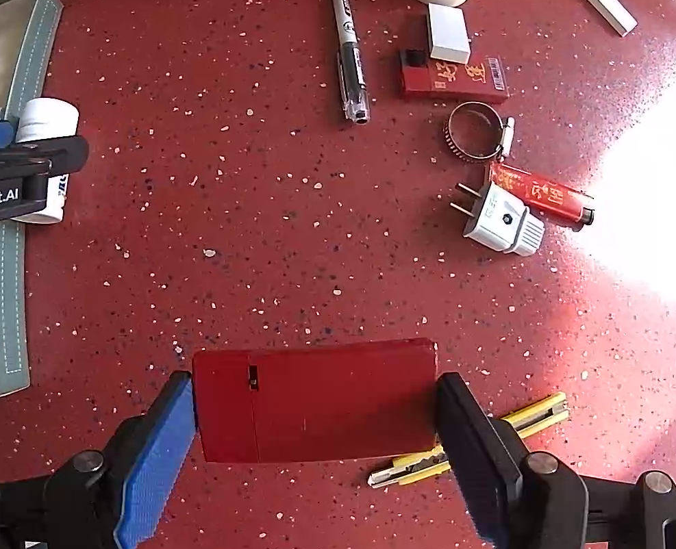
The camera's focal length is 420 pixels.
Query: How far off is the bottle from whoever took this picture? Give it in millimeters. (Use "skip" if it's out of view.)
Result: 186
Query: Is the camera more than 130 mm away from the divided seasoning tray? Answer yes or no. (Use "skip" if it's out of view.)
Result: skip
